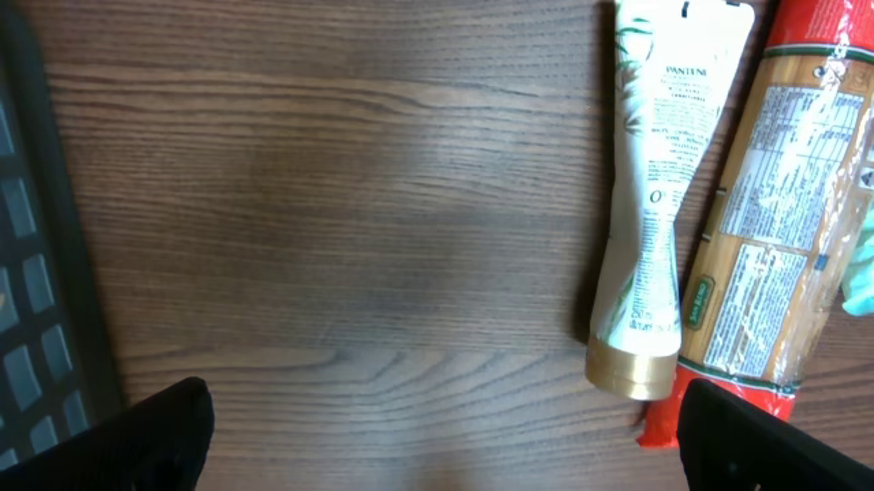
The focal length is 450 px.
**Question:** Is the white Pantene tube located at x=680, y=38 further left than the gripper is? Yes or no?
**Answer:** No

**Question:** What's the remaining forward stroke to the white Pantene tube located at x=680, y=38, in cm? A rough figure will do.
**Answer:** 17 centimetres

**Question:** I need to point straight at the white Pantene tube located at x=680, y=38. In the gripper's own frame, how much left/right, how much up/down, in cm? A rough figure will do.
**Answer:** Right 12 centimetres, up 7 centimetres

